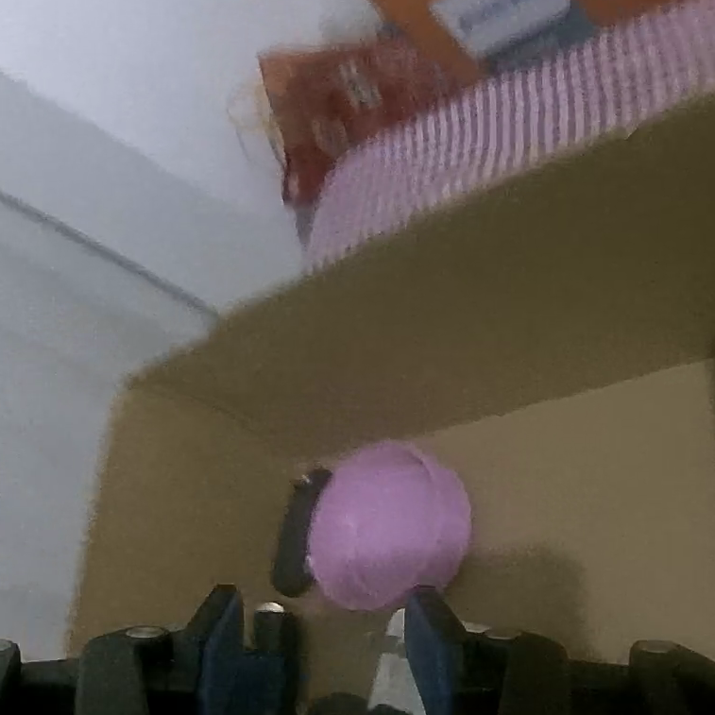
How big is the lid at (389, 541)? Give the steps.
Physical size ≈ 6.7 cm
Opposite edges: (389, 442), (389, 608)
Size in pixels = 608 - 442 = 166 px
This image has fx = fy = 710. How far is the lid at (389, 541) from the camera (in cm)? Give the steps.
Depth = focal length · physical size / size in pixels = 710 · 6.7 / 166 = 28.7 cm
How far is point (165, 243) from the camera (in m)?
1.047
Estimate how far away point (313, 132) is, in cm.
85.2
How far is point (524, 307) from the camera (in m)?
0.213
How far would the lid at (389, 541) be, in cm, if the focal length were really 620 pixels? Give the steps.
Depth = focal length · physical size / size in pixels = 620 · 6.7 / 166 = 25.0 cm
